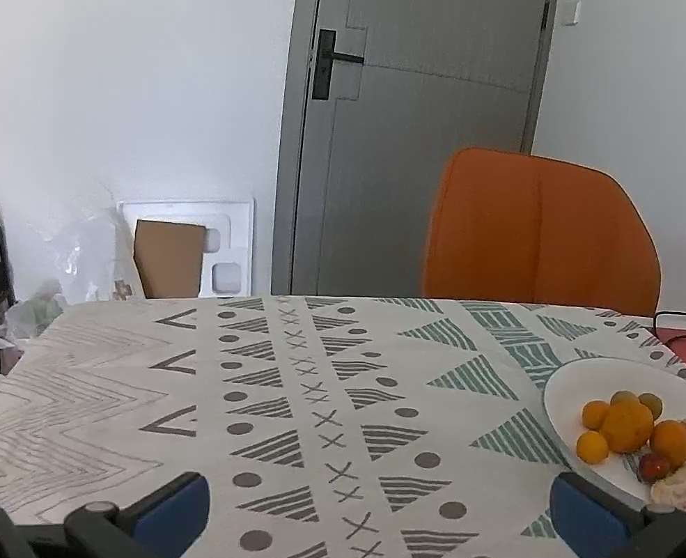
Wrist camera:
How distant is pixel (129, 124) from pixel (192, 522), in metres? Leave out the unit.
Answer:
1.67
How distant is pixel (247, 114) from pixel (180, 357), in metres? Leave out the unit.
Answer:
1.32
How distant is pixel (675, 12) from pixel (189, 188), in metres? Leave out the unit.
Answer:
1.54
